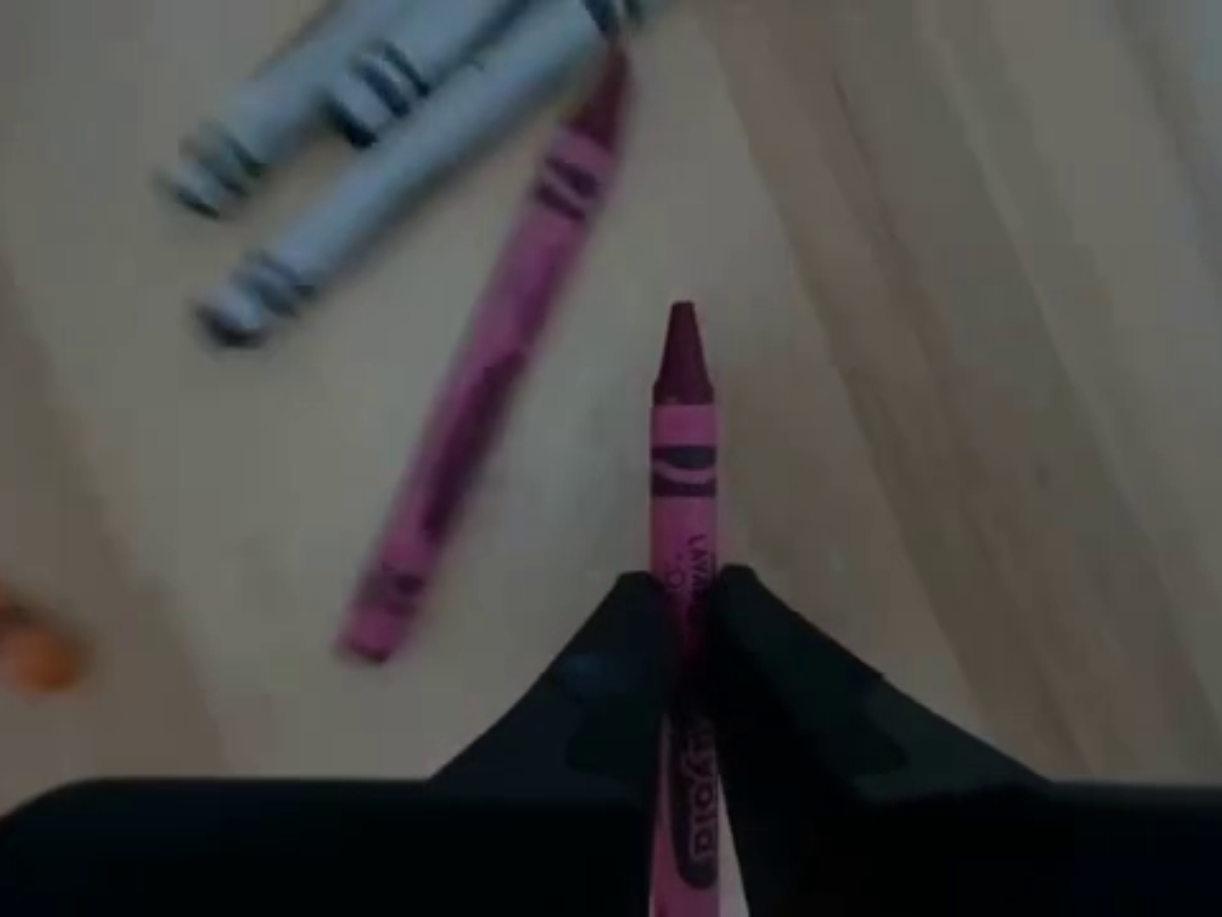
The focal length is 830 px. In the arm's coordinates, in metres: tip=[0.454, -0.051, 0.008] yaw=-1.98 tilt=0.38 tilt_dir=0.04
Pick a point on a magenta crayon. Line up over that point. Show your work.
Magenta crayon: pixel (678, 447)
Spot straight below the gripper: (681, 589)
Error right in the picture ≈ 0.001 m
Error up in the picture ≈ 0.021 m
Picture right, in the arm's axes = (cos(yaw), sin(yaw)) = (cos(-1.98), sin(-1.98)) = (-0.398, -0.917)
Picture up, in the arm's axes = (-sin(yaw), cos(yaw)) = (0.917, -0.398)
Move = error right · picture right + error up · picture up = 0.001 · (-0.398, -0.917) + 0.021 · (0.917, -0.398) = (0.019, -0.009) m
New position = tip + move = (0.454, -0.051) + (0.019, -0.009) = (0.473, -0.060) m
Distance to move = √(0.019² + (-0.009)²) = 0.021 m
Lined up to begin with (within 0.02 m)? 0.021 ≥ 0.02, so no
